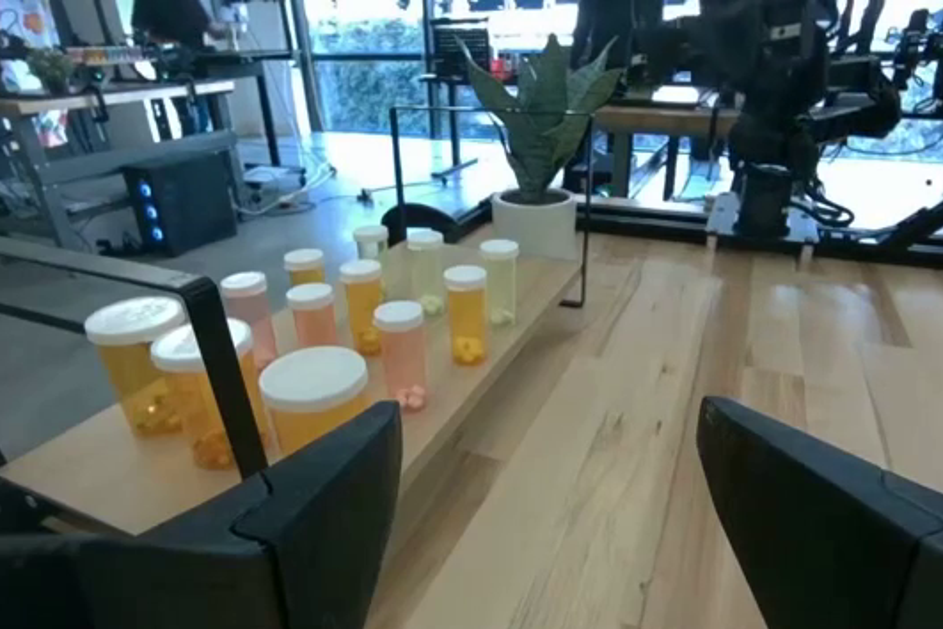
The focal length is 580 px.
The gap between the jaw tips and the bottles at pixel [325, 320] is about 25.9 cm.
